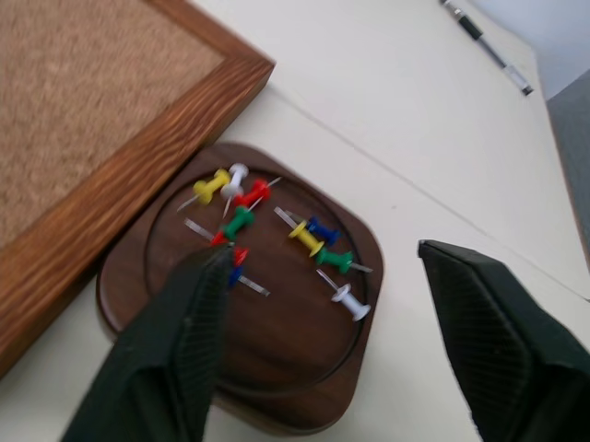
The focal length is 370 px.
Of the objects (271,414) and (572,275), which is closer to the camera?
(271,414)

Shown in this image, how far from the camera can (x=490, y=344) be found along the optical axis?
0.067 metres

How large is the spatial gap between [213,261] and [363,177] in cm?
13.7

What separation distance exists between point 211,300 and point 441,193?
0.195 m

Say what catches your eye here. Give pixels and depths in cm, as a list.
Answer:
- pushpins (306,239): 15.0 cm

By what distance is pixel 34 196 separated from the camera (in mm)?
106

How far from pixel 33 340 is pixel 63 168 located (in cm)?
5.2

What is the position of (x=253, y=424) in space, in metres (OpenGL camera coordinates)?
(-0.012, -0.064, -0.114)

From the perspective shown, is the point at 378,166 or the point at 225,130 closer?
the point at 225,130

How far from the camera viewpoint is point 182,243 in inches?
4.85

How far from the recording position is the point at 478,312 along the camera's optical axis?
0.070 metres

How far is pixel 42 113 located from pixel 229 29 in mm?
102

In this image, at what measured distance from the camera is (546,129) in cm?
37.8

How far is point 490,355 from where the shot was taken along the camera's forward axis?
0.067 m

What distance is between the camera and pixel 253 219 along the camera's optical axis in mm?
143

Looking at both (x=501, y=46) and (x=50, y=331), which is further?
(x=501, y=46)

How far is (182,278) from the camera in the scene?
7.6cm

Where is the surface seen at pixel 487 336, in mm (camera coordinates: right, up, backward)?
(37, -22, -68)
